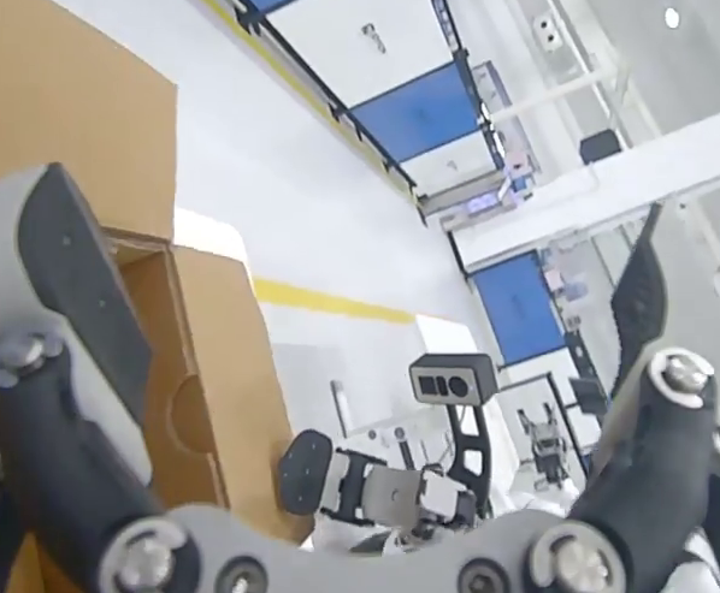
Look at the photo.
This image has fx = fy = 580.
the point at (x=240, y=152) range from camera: 258 cm.
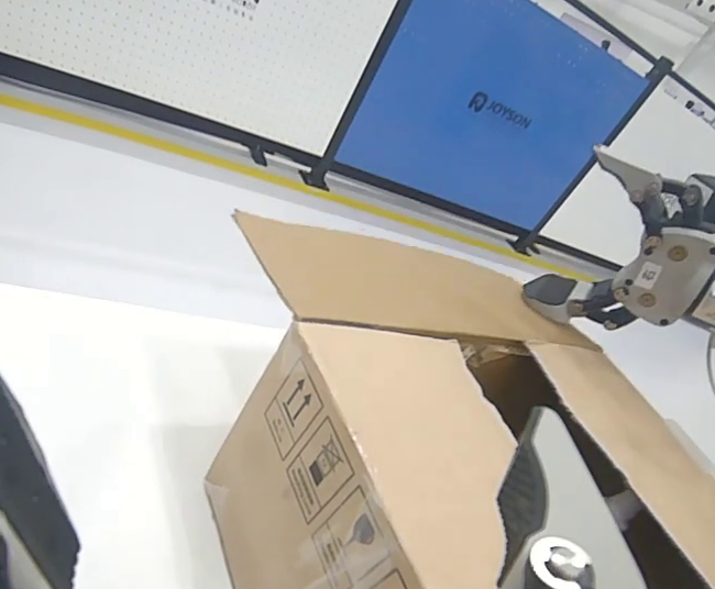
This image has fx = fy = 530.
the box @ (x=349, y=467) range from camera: 23 cm.
